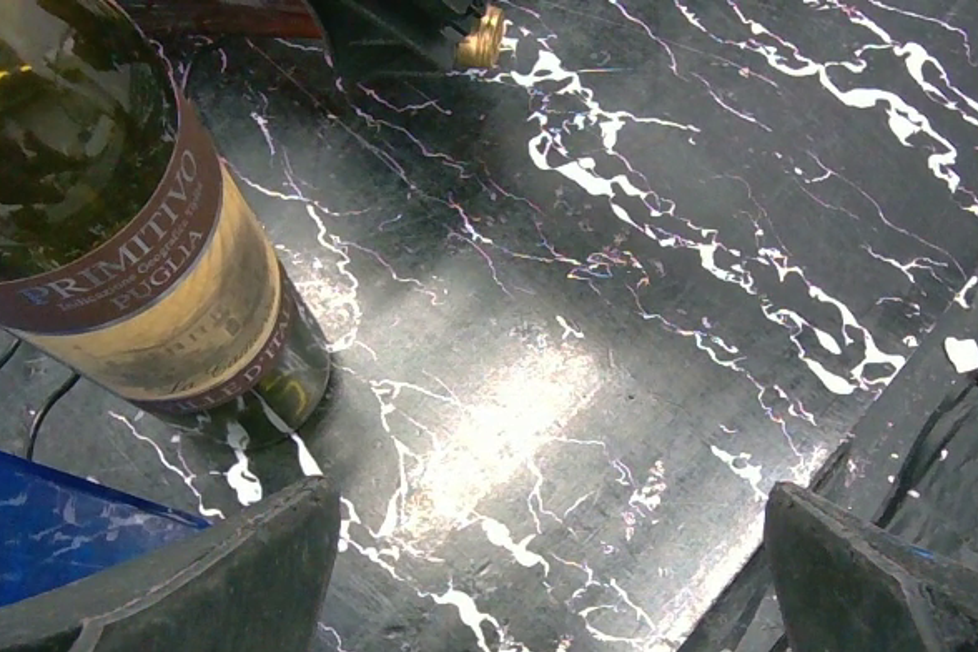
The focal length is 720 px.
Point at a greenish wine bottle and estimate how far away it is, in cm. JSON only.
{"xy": [57, 203], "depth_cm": 14.7}
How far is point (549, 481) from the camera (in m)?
0.323
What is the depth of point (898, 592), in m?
0.090
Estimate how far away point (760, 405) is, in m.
0.340
